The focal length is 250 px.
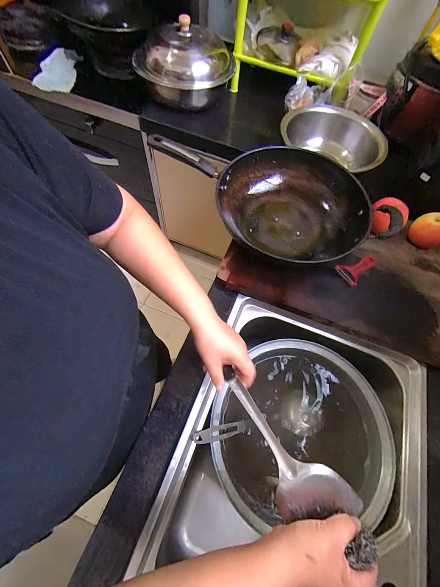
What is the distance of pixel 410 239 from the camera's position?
643 mm

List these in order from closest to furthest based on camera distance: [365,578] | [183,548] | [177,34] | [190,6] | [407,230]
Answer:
[365,578] < [183,548] < [407,230] < [177,34] < [190,6]

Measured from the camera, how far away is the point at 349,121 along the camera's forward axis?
76.7 cm

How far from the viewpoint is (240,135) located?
115.3 centimetres

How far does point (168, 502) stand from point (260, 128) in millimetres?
1340

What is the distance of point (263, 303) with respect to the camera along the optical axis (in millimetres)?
573

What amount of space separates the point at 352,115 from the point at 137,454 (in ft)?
3.44

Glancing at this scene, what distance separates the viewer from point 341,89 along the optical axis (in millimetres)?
830

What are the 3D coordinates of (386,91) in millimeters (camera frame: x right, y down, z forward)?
(509, -616, 766)

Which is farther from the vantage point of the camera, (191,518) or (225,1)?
(225,1)

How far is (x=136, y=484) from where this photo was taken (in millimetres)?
408

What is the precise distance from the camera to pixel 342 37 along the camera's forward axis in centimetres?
83.6

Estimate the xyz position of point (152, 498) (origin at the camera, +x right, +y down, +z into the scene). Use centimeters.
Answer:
(-10.7, 32.6, 39.8)

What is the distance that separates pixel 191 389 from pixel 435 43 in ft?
3.48

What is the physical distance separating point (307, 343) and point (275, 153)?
1.588 ft

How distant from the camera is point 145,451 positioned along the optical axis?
0.43 meters

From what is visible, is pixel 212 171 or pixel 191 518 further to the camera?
pixel 212 171

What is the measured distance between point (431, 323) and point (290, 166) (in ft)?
1.63

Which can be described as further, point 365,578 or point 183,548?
point 183,548

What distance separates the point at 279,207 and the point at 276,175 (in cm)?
8.5

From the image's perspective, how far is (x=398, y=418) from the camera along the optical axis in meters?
0.58

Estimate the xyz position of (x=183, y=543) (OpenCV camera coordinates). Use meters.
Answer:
(-0.053, 0.362, 0.363)

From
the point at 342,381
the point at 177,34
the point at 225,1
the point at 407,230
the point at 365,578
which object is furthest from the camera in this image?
the point at 225,1
